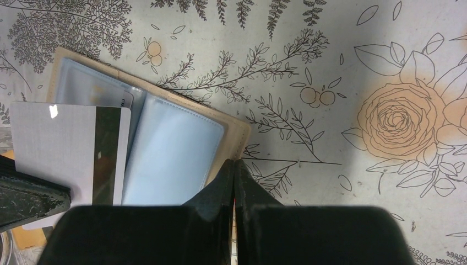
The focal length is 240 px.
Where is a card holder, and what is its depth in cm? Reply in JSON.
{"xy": [179, 136], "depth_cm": 15.6}
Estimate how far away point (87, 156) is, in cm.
13.8
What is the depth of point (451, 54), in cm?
11.6
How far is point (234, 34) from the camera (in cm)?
14.4
